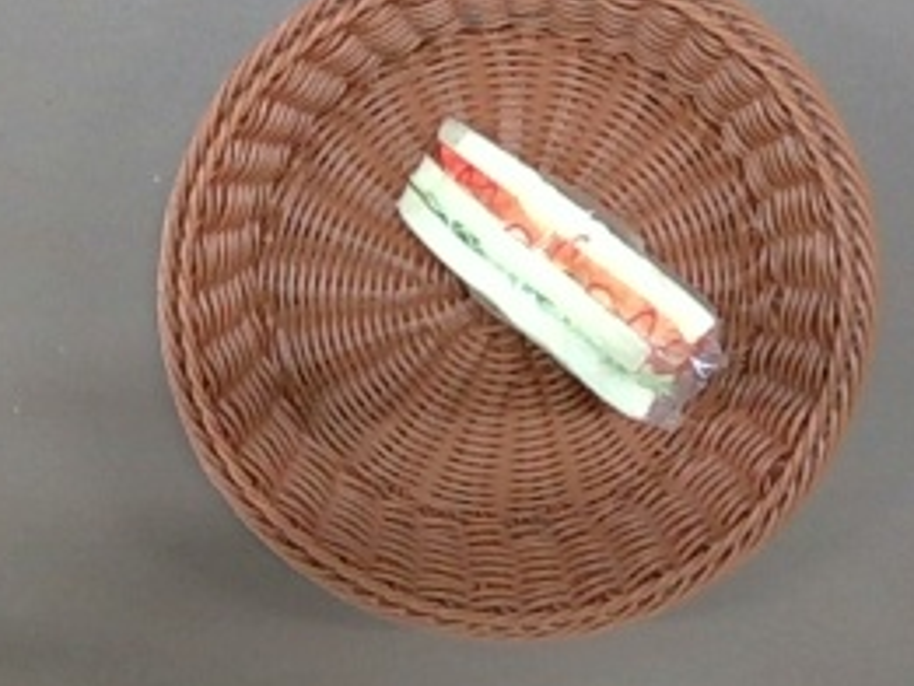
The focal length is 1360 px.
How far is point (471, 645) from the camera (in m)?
0.636
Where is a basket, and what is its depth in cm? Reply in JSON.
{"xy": [365, 411], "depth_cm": 60.7}
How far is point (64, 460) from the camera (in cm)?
62.1
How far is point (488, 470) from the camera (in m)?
0.610
